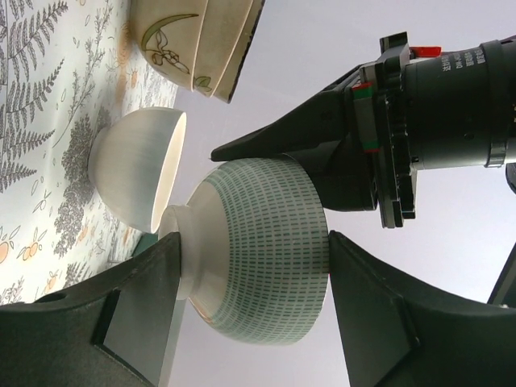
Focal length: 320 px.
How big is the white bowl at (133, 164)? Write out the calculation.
Actual size ≈ 9.6 cm
Edge pixels: (118, 217), (149, 108)
Size in the image = √((149 - 118)² + (217 - 108)²) = 113 px
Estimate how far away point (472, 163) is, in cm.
15.5
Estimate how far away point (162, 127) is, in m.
0.252
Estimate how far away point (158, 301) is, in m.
0.106
